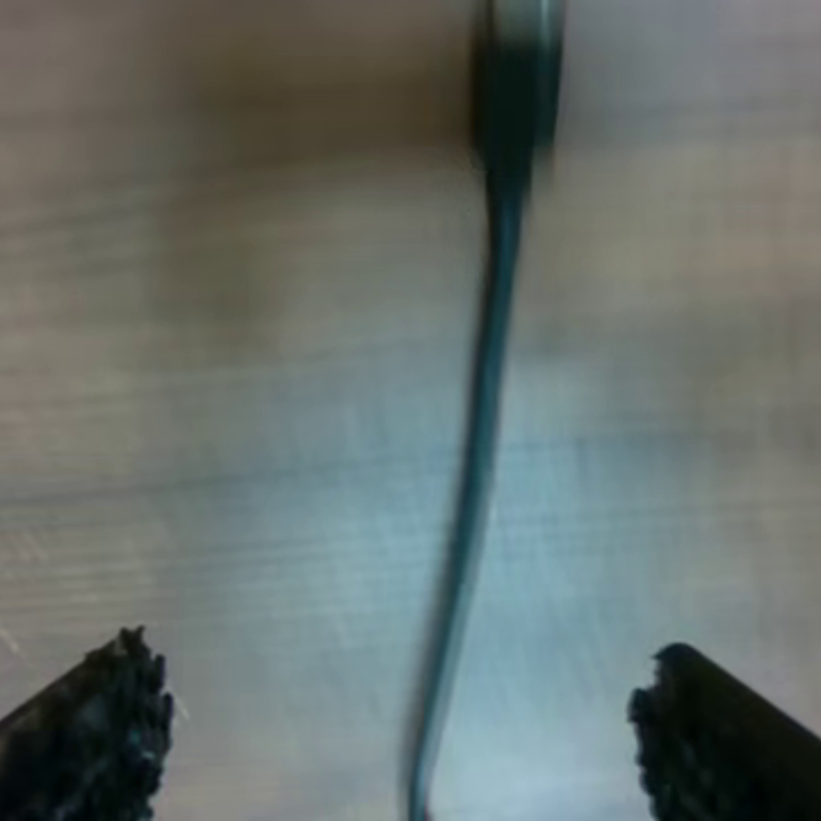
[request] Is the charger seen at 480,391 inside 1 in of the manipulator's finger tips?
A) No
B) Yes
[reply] A
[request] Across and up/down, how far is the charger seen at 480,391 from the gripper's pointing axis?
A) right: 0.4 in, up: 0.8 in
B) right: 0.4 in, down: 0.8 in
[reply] A
